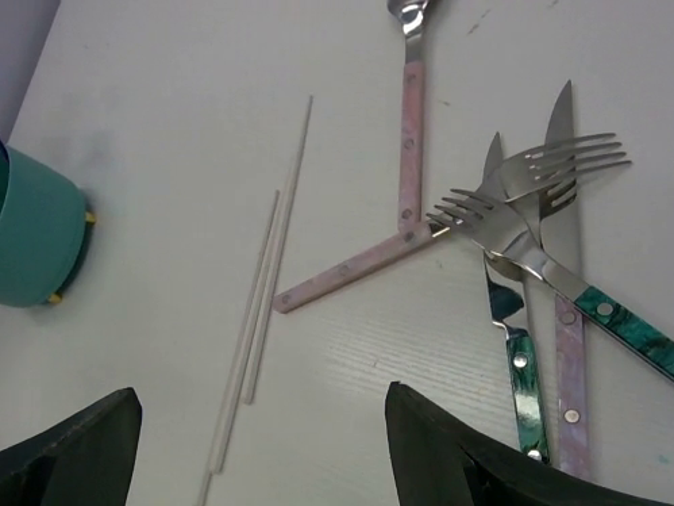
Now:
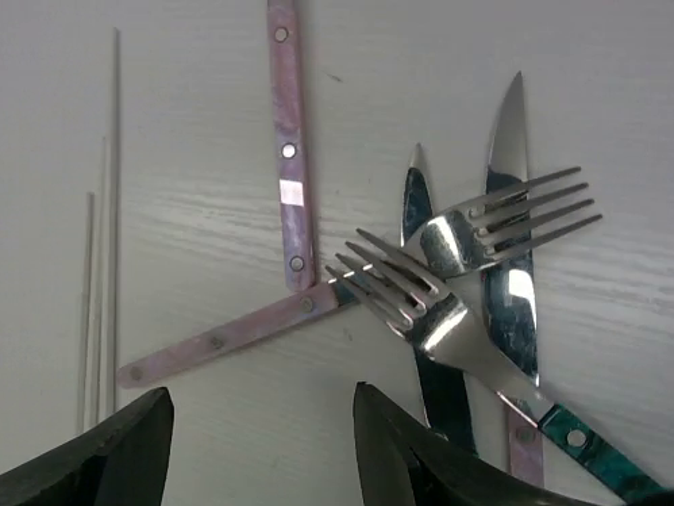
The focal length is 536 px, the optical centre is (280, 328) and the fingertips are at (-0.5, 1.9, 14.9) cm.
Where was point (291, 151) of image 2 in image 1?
[410, 144]
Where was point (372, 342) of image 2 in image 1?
[455, 268]
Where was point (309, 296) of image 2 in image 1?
[412, 231]
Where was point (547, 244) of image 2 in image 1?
[588, 180]
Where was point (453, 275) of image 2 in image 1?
[513, 199]
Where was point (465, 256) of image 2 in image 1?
[521, 186]
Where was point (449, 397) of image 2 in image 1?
[509, 299]
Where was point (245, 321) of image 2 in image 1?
[365, 254]
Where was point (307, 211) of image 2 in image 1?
[417, 180]
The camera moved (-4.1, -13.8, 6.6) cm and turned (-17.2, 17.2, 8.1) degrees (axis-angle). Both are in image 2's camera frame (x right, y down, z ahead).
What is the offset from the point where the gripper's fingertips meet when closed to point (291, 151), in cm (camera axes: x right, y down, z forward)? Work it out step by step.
In image 1: (410, 144)
Lens distortion: small
Without the rotation = (410, 144) rotated by (17.2, -17.2, -8.1) degrees = (210, -65)
Disparity in y = -65 - 151 = -216 px
Pixels from centre = -65 - 328 = -393 px
Depth = (focal length * move down - pixels from centre * move ahead) / disparity = (536 * (-13.8) - (-393) * 6.6) / (-216) = (-7396.8 - (-2593.8)) / (-216) = -4803 / (-216) = 22.2 cm
Right of the camera = (x - centre x) * depth / focal length = (291 - 280) * 22.2 / 536 = 0.5 cm
Down from the camera = (y - centre y) * depth / focal length = (151 - 328) * 22.2 / 536 = -7.3 cm
Offset = (right, down, depth) - fingertips = (0.5, -7.3, 22.2) - (-0.5, 1.9, 14.9) = (1.0, -9.2, 7.3) cm
Would the fingertips close on that exact spot? no
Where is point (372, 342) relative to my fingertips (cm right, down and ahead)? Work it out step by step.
In image 1: (455, 268)
Lens distortion: small
Without the rotation = (455, 268) rotated by (17.2, -17.2, -8.1) degrees = (273, 87)
Disparity in y = 87 - 342 = -255 px
Pixels from centre = 87 - 328 = -241 px
Depth = (focal length * move down - pixels from centre * move ahead) / disparity = (536 * (-13.8) - (-241) * 6.6) / (-255) = (-7396.8 - (-1590.6)) / (-255) = -5806.2 / (-255) = 22.8 cm
Right of the camera = (x - centre x) * depth / focal length = (372 - 280) * 22.8 / 536 = 3.9 cm
Down from the camera = (y - centre y) * depth / focal length = (342 - 328) * 22.8 / 536 = 0.6 cm
Offset = (right, down, depth) - fingertips = (3.9, 0.6, 22.8) - (-0.5, 1.9, 14.9) = (4.4, -1.3, 7.9) cm
Would the fingertips close on that exact spot? no
